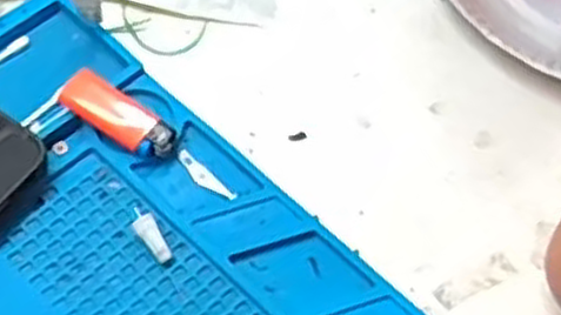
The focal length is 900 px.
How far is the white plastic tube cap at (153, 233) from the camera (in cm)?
40.1
